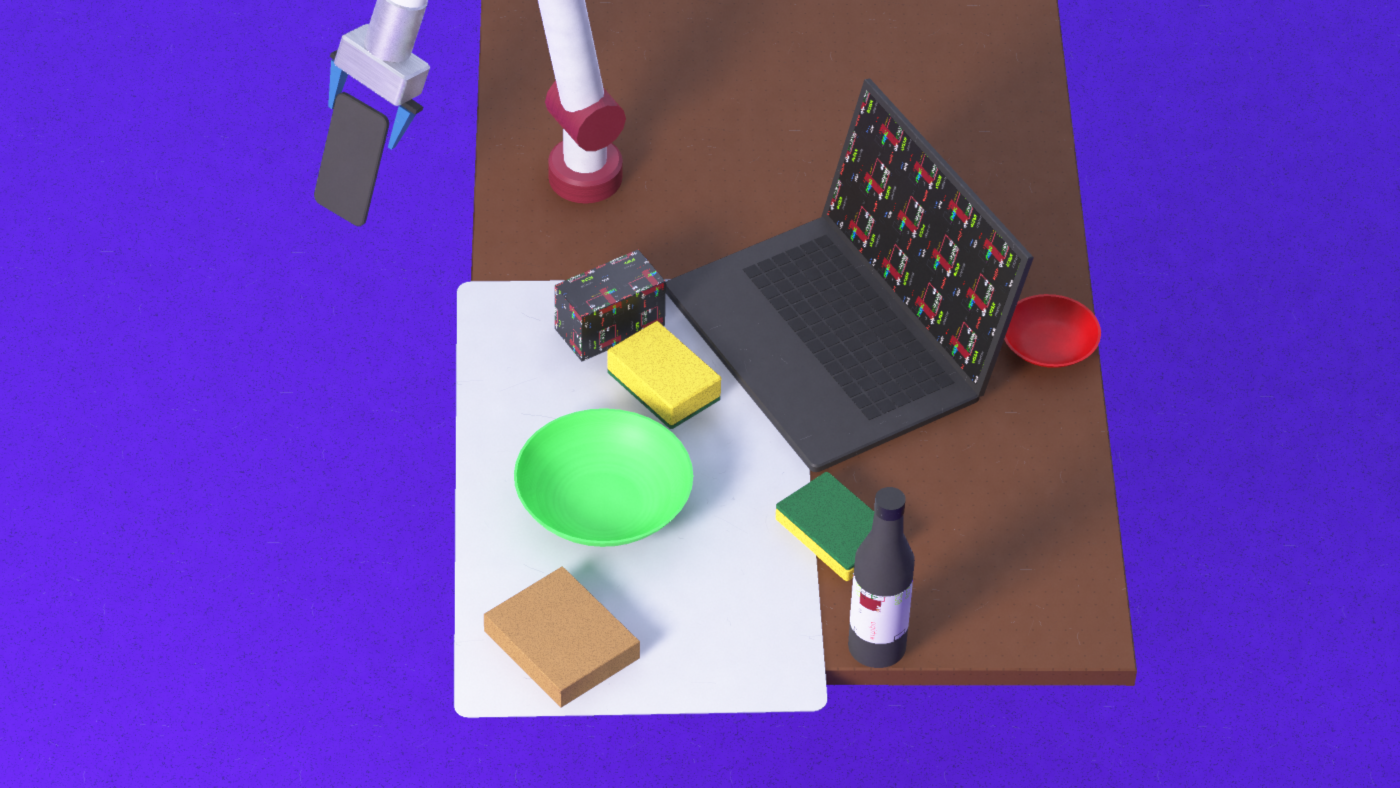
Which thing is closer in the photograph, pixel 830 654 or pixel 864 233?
pixel 830 654

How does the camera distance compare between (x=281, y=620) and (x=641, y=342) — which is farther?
(x=281, y=620)

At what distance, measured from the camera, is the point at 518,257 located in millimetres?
4240

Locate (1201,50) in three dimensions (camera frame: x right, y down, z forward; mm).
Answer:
(765, -524, 5728)

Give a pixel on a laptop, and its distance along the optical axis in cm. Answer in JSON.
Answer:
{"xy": [865, 298], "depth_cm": 418.8}

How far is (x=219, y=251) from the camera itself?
5.39 meters

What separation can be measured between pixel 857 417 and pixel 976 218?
9.89 inches

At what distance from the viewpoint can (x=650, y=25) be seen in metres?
4.51

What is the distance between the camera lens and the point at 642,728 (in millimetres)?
4827

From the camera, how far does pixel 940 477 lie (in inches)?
158.66

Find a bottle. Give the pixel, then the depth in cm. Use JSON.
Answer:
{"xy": [882, 586], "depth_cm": 375.5}

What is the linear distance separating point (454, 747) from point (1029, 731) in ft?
2.43

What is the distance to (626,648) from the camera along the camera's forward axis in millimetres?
3822

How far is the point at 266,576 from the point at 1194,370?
1.33m

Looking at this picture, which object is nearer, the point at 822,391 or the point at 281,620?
the point at 822,391

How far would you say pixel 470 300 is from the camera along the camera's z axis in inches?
164.99

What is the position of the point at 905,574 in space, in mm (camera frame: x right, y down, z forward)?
(206, 181, 3755)

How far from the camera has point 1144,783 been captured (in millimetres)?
4785

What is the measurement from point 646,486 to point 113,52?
196.1 cm
